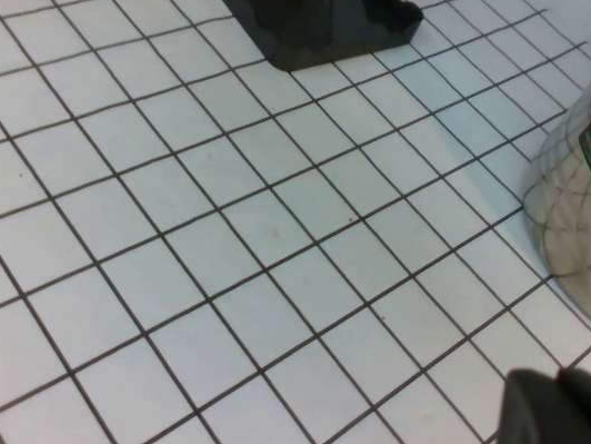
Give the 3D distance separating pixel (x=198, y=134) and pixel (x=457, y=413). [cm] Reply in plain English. The vector from pixel (x=198, y=134) to pixel (x=457, y=413) has a length of 23.1 cm.
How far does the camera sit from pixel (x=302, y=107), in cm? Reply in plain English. Relative to the camera, pixel (x=302, y=107) sits at a depth of 47.8 cm.
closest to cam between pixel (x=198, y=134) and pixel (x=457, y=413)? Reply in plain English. Of pixel (x=198, y=134) and pixel (x=457, y=413), the shallower in depth is pixel (x=457, y=413).
